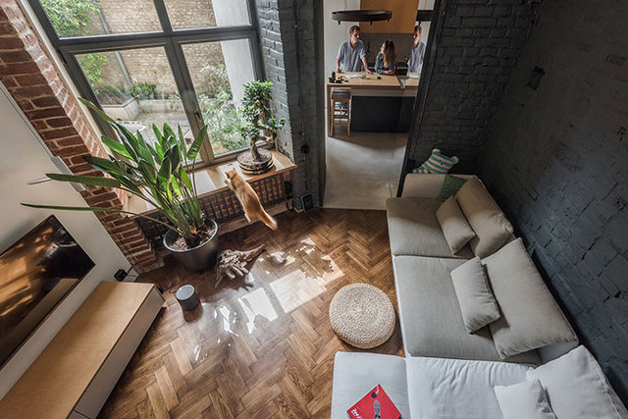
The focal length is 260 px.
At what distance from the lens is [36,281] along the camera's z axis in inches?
70.5

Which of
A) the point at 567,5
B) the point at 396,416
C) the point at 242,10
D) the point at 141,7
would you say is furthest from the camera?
the point at 242,10

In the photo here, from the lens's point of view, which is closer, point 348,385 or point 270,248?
point 348,385

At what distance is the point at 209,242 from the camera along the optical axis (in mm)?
2619

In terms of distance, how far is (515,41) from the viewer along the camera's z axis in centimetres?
232

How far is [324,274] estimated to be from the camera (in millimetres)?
2740

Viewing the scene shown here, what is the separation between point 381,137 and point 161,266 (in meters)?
4.25

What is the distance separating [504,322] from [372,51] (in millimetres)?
5488

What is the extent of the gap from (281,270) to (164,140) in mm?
1623

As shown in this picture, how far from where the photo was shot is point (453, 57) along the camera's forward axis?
2443 mm

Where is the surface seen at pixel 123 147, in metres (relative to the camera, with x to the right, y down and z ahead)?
(-1.46, -0.47, 2.02)

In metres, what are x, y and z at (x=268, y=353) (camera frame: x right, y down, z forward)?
(-0.37, 1.18, 2.16)

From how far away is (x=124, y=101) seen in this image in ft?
8.48

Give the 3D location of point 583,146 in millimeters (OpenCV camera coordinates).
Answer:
(1778, -415, 1744)

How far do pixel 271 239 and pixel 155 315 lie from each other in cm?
134

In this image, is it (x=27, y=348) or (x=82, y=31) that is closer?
(x=27, y=348)

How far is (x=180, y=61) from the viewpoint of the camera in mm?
2625

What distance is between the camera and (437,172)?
9.54ft

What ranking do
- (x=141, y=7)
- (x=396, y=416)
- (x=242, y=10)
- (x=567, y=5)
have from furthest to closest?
(x=242, y=10), (x=141, y=7), (x=567, y=5), (x=396, y=416)

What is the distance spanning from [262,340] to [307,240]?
1.21 m

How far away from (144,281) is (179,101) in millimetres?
1924

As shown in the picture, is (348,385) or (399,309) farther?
(399,309)

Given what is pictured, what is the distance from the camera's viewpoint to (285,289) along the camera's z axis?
2.61 m
